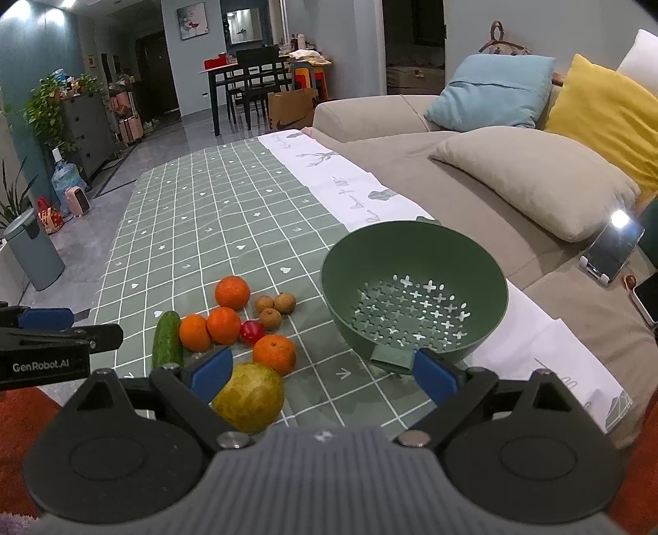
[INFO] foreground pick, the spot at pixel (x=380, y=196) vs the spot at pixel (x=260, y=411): The spot at pixel (x=260, y=411).
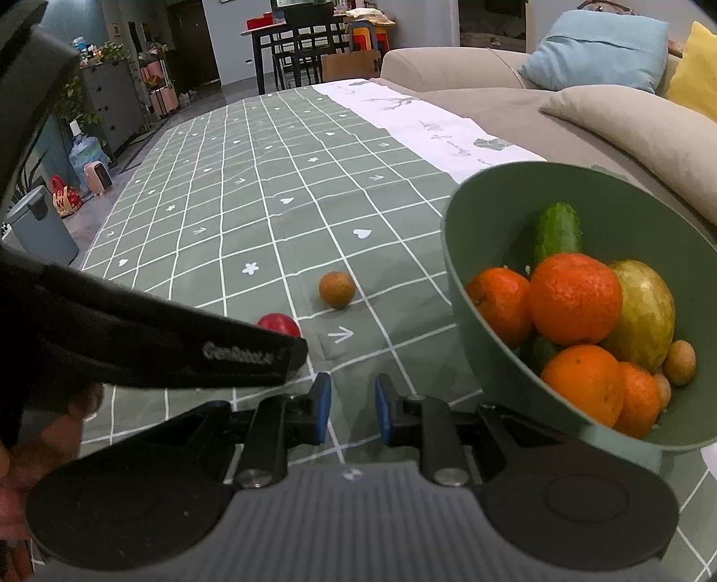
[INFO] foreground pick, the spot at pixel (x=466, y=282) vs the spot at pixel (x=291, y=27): The spot at pixel (x=466, y=282).
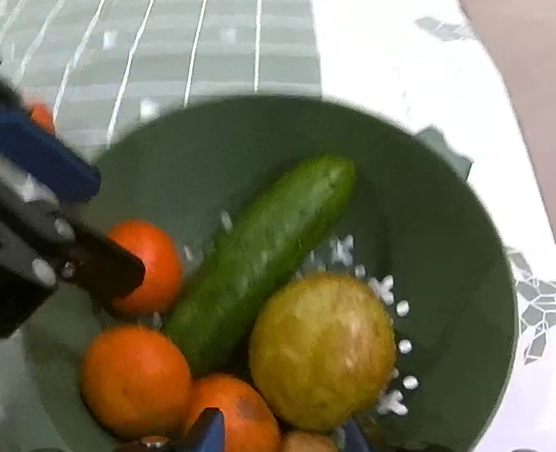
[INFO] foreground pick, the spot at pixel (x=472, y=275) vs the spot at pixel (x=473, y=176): The spot at pixel (x=472, y=275).
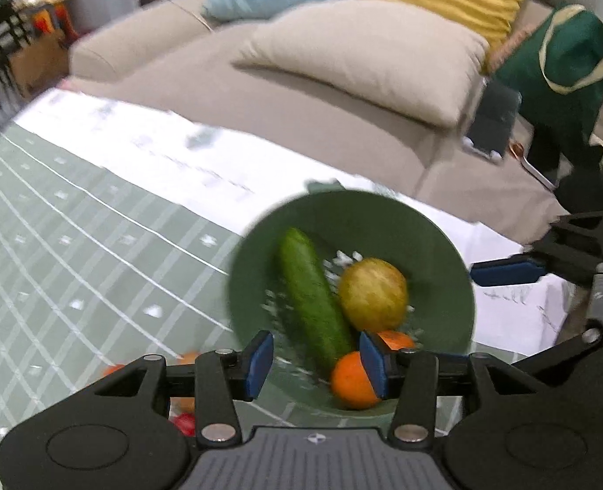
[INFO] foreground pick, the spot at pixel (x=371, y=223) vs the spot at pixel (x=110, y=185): The spot at pixel (x=371, y=223).
